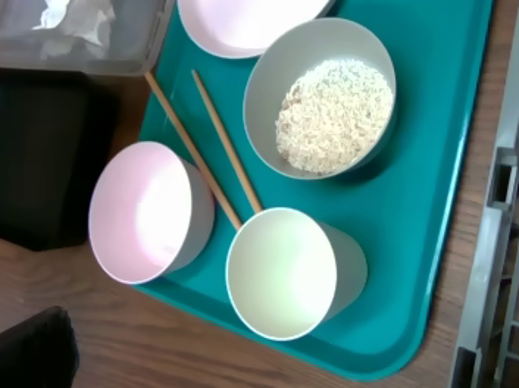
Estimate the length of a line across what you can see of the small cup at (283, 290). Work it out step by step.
Actual span ≈ 7.4 cm
Edge pixels: (263, 333), (318, 222)
Span in pixels = √((318 - 263)² + (333 - 222)²) = 124 px
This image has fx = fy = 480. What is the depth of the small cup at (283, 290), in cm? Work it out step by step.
Distance = focal length · actual span / span in pixels = 480 · 7.4 / 124 = 28.6 cm
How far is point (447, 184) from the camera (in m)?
0.326
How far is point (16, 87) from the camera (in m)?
0.609
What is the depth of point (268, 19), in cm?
42.9
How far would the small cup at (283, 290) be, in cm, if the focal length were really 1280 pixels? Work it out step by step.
Distance = focal length · actual span / span in pixels = 1280 · 7.4 / 124 = 76.4 cm
